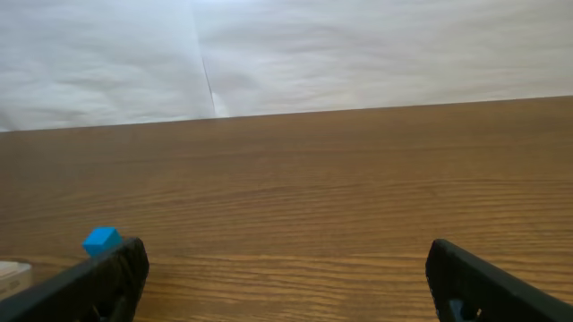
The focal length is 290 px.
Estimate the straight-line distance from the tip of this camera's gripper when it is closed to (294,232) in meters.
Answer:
0.25

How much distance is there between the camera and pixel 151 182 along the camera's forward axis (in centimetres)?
46.7

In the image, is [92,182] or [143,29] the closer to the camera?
[92,182]

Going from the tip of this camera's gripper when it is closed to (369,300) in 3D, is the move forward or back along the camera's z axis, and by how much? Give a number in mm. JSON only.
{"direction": "forward", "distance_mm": 163}

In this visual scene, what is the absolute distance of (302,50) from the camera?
569 mm

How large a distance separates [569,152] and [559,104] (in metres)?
0.19

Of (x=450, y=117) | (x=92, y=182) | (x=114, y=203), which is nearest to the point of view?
(x=114, y=203)

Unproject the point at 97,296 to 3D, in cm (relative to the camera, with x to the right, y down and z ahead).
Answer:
(-4.8, 3.4, 7.4)

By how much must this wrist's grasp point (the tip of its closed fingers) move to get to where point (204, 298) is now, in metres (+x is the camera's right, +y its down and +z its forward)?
(-0.078, 0.100, 0.184)

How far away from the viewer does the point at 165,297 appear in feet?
0.95

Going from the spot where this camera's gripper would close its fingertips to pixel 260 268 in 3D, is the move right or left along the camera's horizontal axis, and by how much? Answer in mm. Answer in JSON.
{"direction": "left", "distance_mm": 25}

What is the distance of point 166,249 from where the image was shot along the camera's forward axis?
0.34 metres

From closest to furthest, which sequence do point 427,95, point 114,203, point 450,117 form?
point 114,203 < point 450,117 < point 427,95

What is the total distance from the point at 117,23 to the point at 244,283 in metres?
0.56

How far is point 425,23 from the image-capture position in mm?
524

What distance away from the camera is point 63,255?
1.156 feet

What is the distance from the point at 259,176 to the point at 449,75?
42.8 centimetres

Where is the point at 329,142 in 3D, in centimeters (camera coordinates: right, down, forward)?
(7.9, -3.8, 51.6)

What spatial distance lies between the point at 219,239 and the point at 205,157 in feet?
0.68

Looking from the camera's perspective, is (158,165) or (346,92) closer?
(158,165)

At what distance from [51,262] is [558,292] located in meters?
0.52

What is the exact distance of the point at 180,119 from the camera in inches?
26.73

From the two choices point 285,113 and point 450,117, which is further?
point 285,113

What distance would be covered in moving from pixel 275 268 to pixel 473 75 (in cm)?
53.9

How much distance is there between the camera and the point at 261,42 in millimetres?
567

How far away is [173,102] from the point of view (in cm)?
65.6

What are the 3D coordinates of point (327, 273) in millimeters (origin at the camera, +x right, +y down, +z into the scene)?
(42, 109, 293)
